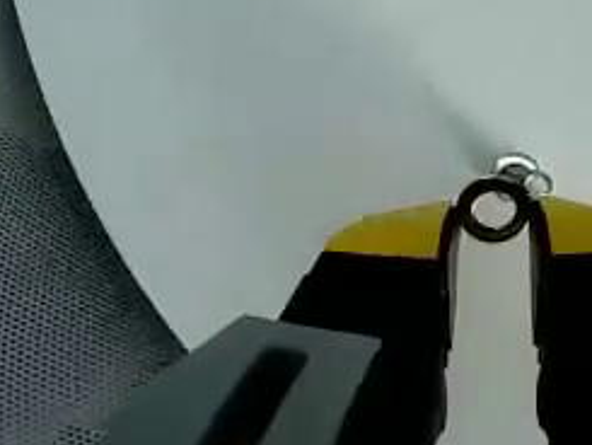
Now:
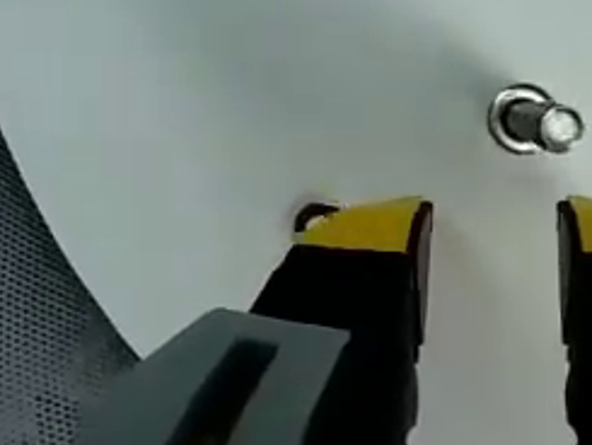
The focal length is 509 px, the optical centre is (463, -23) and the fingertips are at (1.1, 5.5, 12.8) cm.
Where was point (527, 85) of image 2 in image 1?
[520, 153]
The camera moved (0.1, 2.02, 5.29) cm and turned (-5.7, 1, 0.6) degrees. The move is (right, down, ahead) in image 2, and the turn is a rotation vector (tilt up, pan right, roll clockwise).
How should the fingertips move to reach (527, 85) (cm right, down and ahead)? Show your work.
Match in image 1: (520, 153)
Lens distortion: too large to triangulate
Estimated depth ≈ 16.1 cm
Right of the camera = (x - centre x) * depth / focal length = (527 - 463) * 16.1 / 509 = 2.0 cm
Down from the camera = (y - centre y) * depth / focal length = (85 - (-23)) * 16.1 / 509 = 3.4 cm
Offset = (right, down, depth) - fingertips = (2.0, 3.4, 16.1) - (1.1, 5.5, 12.8) = (0.9, -2.1, 3.3) cm
Between the fingers? no
